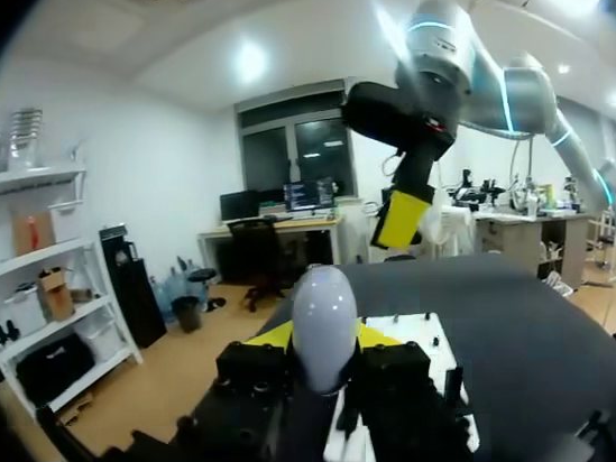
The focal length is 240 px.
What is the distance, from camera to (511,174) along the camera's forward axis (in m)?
2.016

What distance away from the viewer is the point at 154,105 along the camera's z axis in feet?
6.323

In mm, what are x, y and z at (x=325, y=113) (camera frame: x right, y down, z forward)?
(220, -1558, 2859)

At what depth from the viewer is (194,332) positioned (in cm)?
175.5

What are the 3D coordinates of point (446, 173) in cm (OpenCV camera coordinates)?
(160.0, -68.5, 236.2)

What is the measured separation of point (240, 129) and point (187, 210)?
5.117 ft

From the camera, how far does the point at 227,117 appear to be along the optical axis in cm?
315.7

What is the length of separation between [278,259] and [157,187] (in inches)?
58.60

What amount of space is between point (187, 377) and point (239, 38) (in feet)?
8.736

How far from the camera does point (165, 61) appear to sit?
150.4 cm

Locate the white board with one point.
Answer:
(422, 332)

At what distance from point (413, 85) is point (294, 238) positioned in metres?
2.343

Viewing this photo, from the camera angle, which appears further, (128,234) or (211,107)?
(211,107)

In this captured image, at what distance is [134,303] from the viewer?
4.822 feet

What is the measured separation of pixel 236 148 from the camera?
330.8cm

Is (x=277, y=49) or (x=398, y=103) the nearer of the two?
(x=398, y=103)

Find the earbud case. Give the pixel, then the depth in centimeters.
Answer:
(323, 311), 8.3 centimeters

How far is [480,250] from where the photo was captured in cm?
152.8
